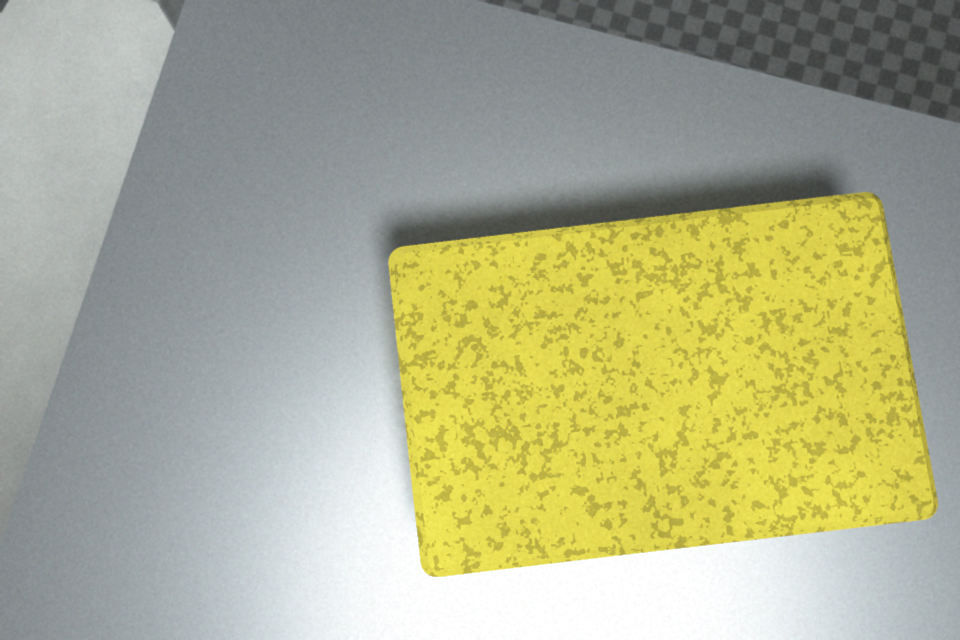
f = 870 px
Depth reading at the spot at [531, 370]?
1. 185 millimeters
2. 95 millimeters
1
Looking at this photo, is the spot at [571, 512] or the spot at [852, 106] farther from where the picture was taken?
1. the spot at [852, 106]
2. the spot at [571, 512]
1
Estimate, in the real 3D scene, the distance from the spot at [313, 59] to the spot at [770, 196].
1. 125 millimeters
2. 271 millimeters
1
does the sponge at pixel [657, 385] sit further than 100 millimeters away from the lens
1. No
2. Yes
2
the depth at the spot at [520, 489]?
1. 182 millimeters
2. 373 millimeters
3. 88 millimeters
1
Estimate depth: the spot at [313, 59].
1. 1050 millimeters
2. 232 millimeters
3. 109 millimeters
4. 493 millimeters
2
